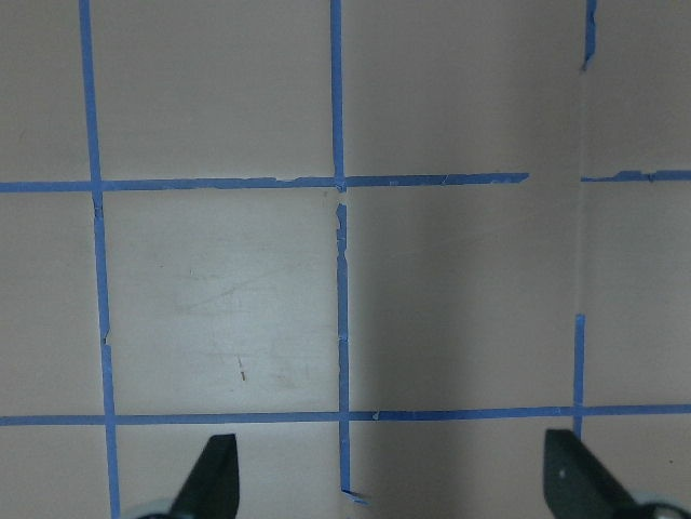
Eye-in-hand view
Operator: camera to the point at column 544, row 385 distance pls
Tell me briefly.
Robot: The depth is 20.4 inches.
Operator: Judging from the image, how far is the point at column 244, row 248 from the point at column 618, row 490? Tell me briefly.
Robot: The distance is about 16.5 inches.
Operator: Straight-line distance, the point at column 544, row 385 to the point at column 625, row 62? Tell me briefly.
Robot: Roughly 12.7 inches.
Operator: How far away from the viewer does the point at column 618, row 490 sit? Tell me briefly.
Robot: Its depth is about 4.4 inches.
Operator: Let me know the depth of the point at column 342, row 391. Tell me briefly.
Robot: Close to 20.2 inches.
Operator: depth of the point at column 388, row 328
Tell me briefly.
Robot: 19.9 inches.
